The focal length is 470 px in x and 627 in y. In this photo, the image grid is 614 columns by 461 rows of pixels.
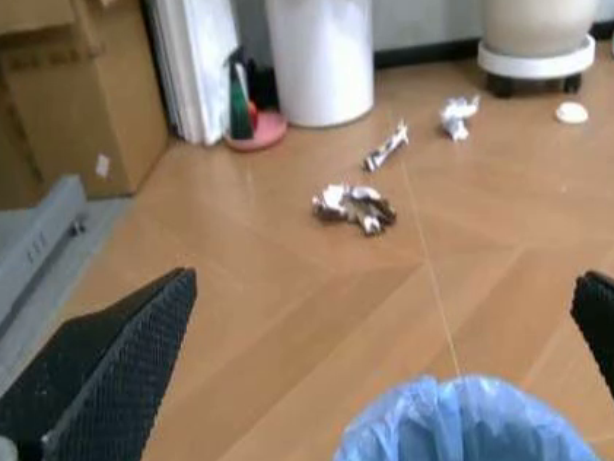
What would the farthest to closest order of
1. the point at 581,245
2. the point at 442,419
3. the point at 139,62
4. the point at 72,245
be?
the point at 139,62 > the point at 72,245 > the point at 581,245 > the point at 442,419

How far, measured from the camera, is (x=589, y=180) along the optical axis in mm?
1120

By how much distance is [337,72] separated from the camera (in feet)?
5.162

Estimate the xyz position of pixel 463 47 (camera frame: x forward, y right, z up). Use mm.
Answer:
(2025, 674, 586)

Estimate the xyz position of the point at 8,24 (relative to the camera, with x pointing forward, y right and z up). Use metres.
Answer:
(1.268, -0.734, 0.379)

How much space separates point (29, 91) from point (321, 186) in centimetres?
80.3

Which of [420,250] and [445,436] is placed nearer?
[445,436]

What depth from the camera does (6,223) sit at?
143.2 centimetres

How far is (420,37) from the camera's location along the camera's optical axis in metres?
2.027

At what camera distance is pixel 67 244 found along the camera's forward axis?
128.3 centimetres

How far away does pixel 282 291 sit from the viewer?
97.6 centimetres

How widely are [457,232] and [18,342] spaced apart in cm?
93.3

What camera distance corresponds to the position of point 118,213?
138.0cm

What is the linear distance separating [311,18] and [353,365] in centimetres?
98.9

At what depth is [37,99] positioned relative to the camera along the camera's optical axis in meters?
1.363

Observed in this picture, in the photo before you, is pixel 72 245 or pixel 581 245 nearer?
pixel 581 245

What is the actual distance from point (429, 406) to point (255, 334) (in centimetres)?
56.2

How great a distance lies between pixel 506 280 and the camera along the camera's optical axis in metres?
0.885

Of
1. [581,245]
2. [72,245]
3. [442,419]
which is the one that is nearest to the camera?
[442,419]

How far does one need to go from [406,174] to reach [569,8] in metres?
0.692

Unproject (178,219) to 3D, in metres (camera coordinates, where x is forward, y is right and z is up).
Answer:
(1.292, -0.334, 0.019)

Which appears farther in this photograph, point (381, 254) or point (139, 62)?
point (139, 62)

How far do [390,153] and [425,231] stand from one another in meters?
0.378
